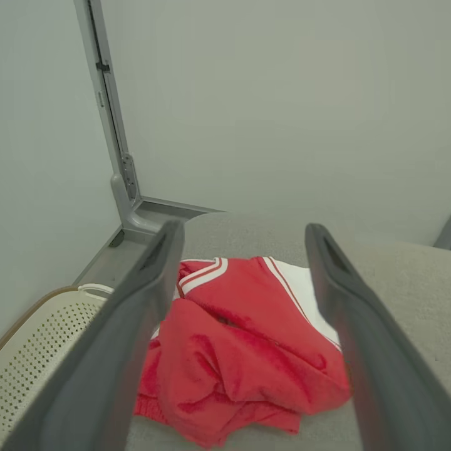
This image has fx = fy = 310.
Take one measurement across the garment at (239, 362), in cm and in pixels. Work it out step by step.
True span ≈ 17.2 cm
Edge pixels: (233, 258), (244, 426)
Apparent span = sqrt((244 - 233)^2 + (426 - 258)^2) = 168 px
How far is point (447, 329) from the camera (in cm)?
37.3
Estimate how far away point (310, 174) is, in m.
0.841
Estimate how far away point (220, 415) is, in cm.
24.8
